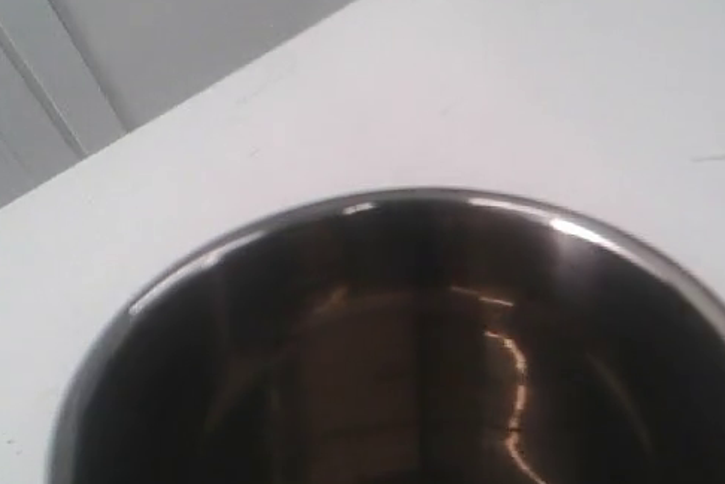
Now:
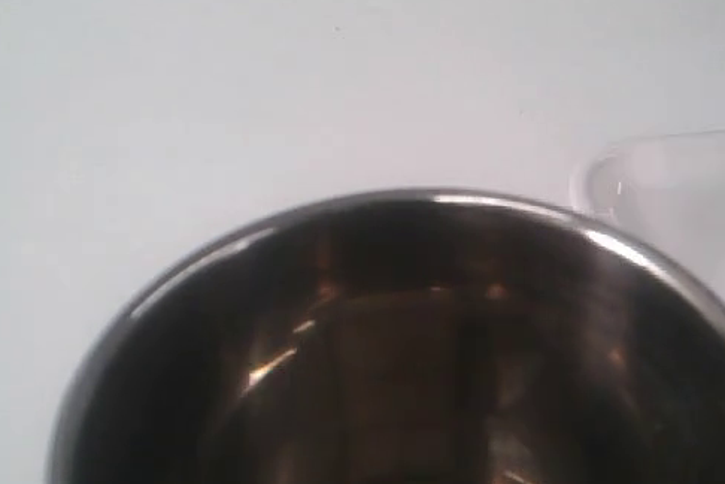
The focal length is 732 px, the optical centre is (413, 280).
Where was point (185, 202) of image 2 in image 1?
out of view
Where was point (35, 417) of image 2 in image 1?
out of view
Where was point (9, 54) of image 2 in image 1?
out of view
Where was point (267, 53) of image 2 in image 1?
out of view
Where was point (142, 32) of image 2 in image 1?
out of view
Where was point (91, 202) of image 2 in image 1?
out of view
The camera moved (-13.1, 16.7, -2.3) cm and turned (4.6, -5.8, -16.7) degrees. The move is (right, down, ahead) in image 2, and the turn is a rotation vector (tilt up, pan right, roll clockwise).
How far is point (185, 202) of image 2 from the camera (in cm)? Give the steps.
Same point in image 1: out of view, so can't triangulate
Depth ≈ 28.1 cm
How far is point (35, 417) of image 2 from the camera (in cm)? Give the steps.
Same point in image 1: out of view, so can't triangulate
Depth ≈ 21.2 cm
